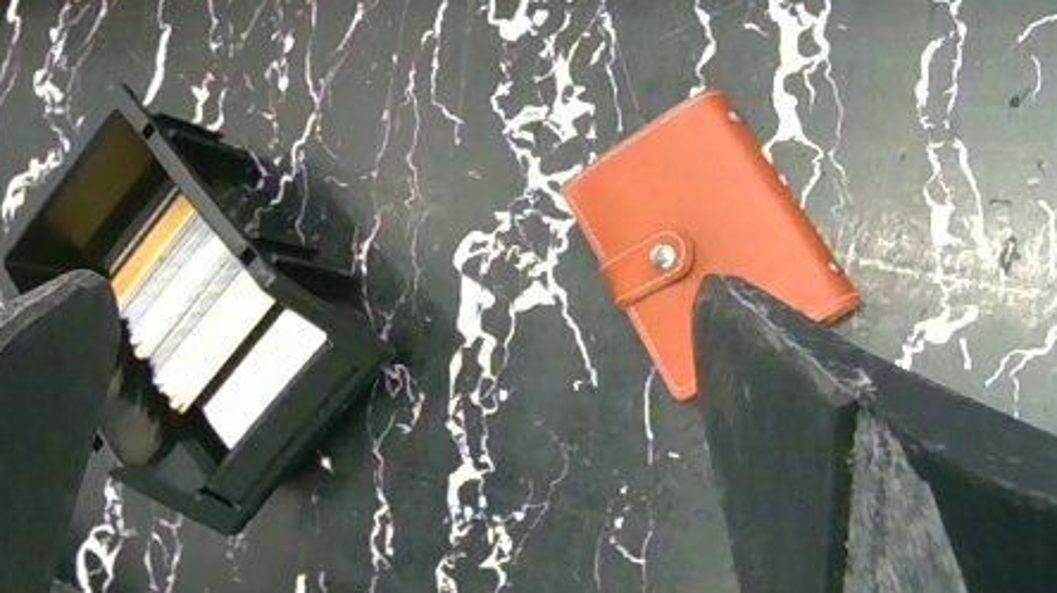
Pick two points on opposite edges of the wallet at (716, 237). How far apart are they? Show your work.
True size ≈ 8.0 cm
Opposite edges: (617, 300), (788, 192)
Size in pixels = √((788 − 617)² + (300 − 192)²) = 202 px
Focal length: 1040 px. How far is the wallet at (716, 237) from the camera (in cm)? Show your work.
Distance from the camera = focal length × true size / size in pixels = 1040 × 8.0 / 202 = 41.2 cm
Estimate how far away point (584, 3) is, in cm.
47.5
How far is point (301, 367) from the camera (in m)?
0.479
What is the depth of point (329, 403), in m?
0.459
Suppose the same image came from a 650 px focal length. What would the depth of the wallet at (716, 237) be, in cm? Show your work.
Distance from the camera = focal length × true size / size in pixels = 650 × 8.0 / 202 = 25.7 cm
